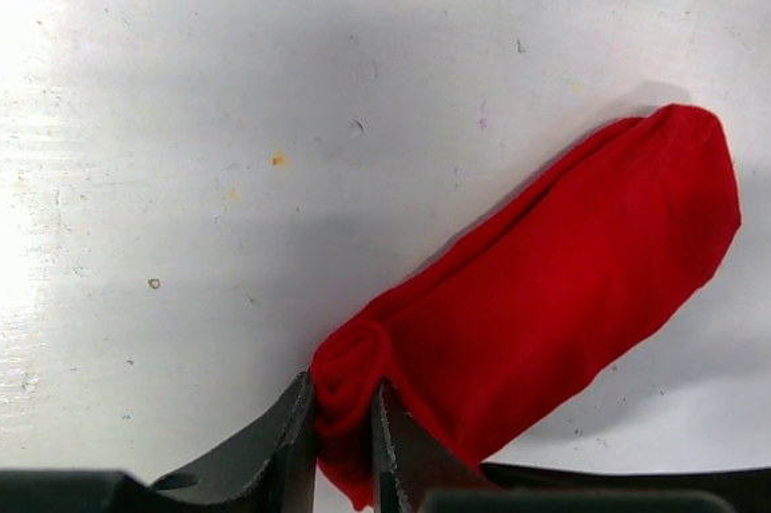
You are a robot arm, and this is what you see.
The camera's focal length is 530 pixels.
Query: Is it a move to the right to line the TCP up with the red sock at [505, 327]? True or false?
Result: True.
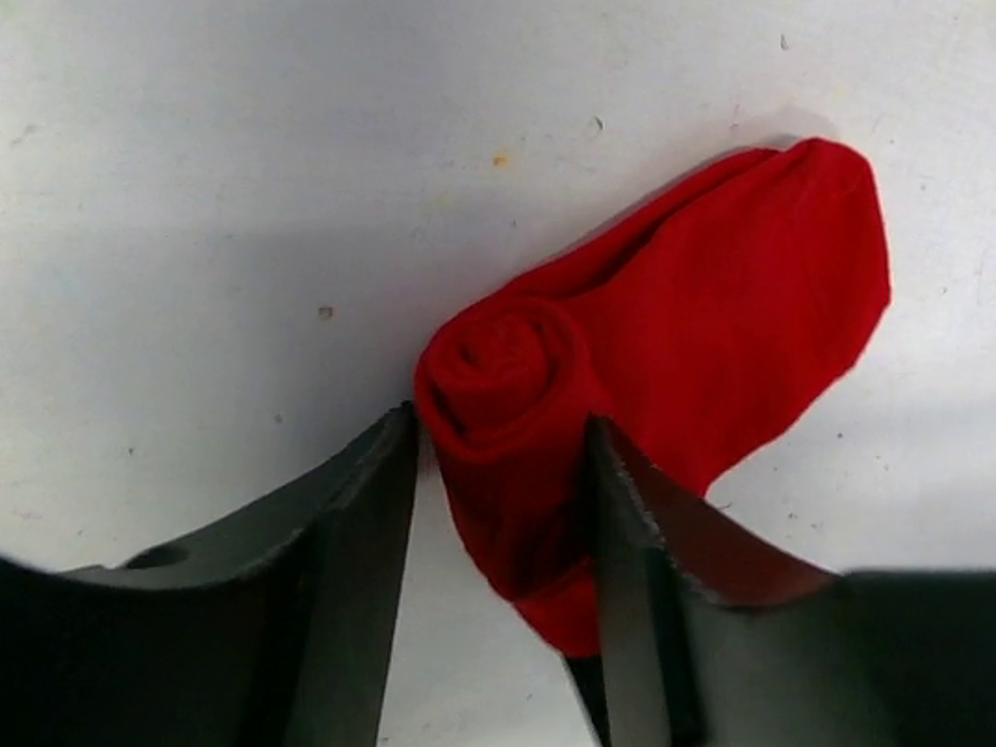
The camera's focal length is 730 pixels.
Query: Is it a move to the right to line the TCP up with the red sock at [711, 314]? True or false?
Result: True.
